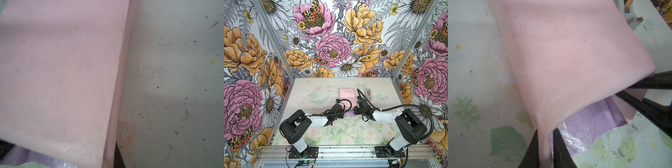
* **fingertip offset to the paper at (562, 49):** Right 12 millimeters, up 74 millimeters, forward 16 millimeters
